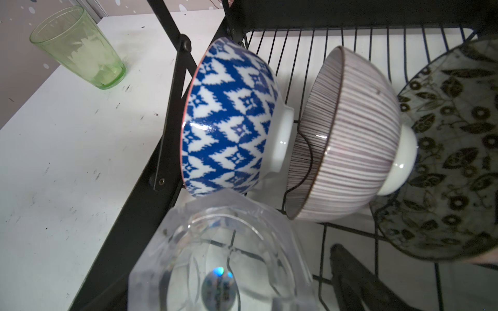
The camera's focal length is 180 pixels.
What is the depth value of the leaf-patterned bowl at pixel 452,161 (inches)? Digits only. 5.2
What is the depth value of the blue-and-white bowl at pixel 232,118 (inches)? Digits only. 3.7
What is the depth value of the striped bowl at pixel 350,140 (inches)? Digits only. 3.0
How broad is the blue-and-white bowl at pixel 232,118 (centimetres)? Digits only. 4.9
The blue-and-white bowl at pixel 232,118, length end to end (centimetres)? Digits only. 9.1
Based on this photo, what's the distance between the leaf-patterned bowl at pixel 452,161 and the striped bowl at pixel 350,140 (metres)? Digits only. 0.122
